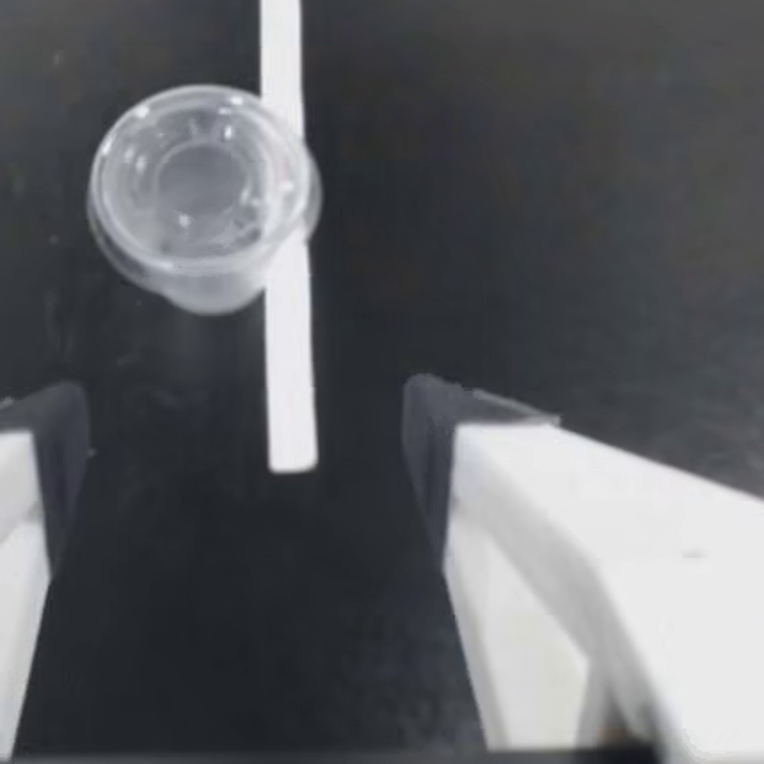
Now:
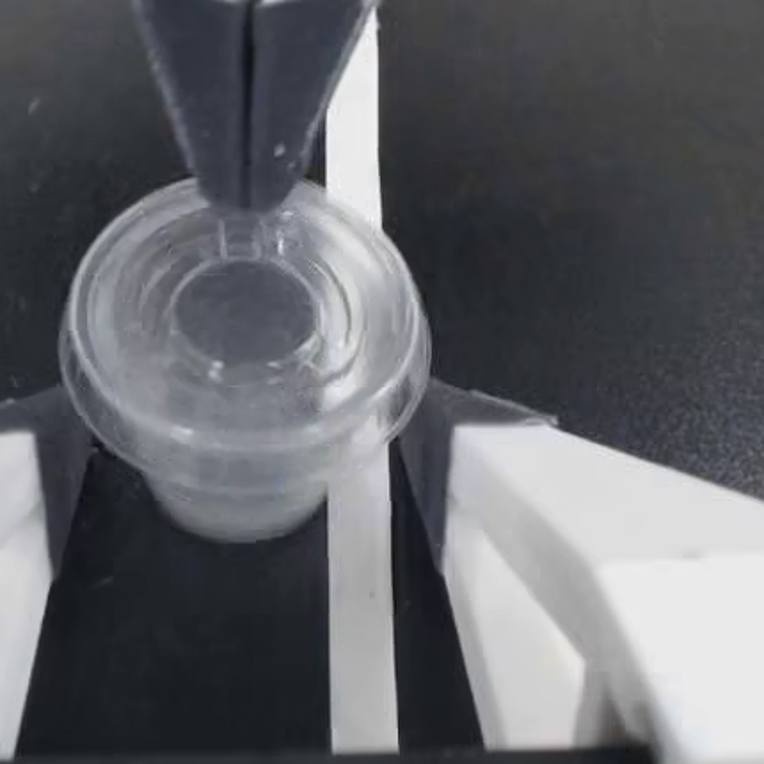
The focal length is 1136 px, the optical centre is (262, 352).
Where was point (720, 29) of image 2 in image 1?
out of view
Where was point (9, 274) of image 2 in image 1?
[55, 172]
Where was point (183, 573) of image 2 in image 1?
[176, 351]
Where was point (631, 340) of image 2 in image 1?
[472, 196]
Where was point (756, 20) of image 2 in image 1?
out of view
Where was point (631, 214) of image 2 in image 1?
[475, 115]
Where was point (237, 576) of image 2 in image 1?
[211, 352]
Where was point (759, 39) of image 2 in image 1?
out of view
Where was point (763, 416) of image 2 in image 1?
[558, 241]
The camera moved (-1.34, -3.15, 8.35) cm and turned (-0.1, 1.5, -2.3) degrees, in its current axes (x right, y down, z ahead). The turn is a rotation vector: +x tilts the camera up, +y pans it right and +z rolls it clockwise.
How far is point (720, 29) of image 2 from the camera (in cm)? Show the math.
In image 1: out of view, so can't triangulate
Depth ≈ 19.1 cm
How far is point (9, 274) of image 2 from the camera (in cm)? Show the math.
In image 1: (55, 172)
Lens distortion: small
Corrected for the turn = (55, 172) rotated by (0.1, -1.5, 2.3) degrees = (32, 160)
Shift in y = 160 − 274 = -114 px
Pixels from centre = 160 − 352 = -192 px
Depth = (focal length × move down − pixels from centre × move ahead) ÷ shift = (1136 × (-3.15) − (-192) × 8.35) ÷ (-114) = (-3578.4 − (-1603.2)) ÷ (-114) = -1975.2 ÷ (-114) = 17.3 cm
